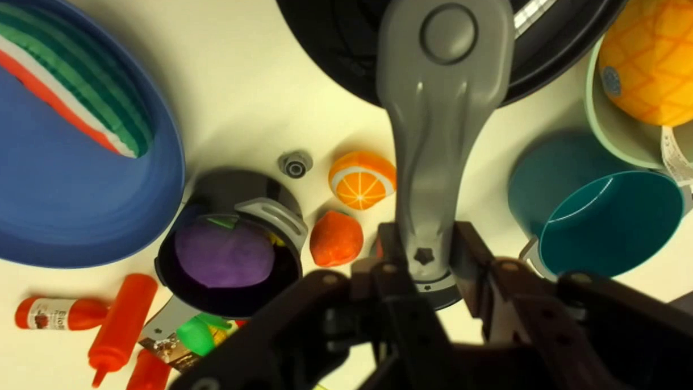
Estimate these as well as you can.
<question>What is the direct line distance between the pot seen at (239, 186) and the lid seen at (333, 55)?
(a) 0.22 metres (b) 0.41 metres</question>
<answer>a</answer>
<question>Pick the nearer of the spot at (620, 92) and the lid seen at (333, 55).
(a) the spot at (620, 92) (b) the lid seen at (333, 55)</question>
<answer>b</answer>
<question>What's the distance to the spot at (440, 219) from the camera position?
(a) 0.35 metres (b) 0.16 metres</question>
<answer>b</answer>
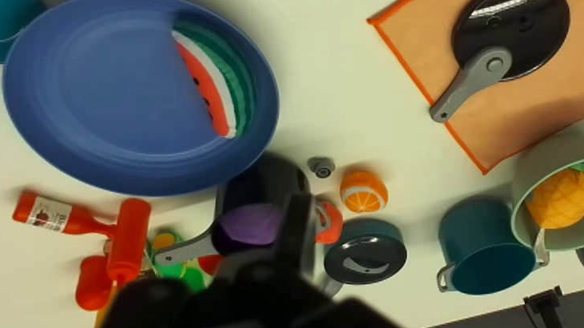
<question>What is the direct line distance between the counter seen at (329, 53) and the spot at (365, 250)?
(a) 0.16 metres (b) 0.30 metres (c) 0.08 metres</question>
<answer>b</answer>
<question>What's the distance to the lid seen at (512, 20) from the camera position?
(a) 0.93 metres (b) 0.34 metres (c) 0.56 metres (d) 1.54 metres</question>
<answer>c</answer>
